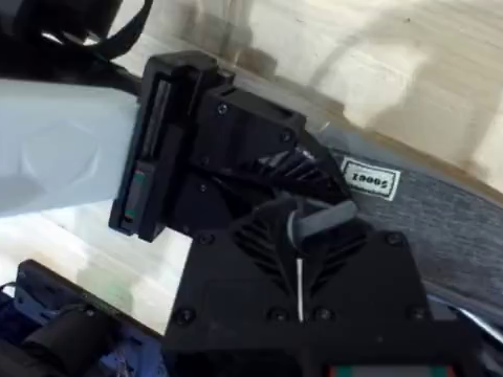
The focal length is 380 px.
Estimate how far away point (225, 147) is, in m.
0.20
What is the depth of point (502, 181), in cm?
26.4
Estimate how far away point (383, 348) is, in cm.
9.8
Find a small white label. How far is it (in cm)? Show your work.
Location: (372, 179)
Opposite edges: (364, 192), (372, 166)
Apparent size = √((372 − 364)² + (192 − 166)²) = 27 px
Physical size ≈ 1.8 cm
Depth = focal length × physical size ÷ apparent size = 380 × 1.8 ÷ 27 = 25.3 cm
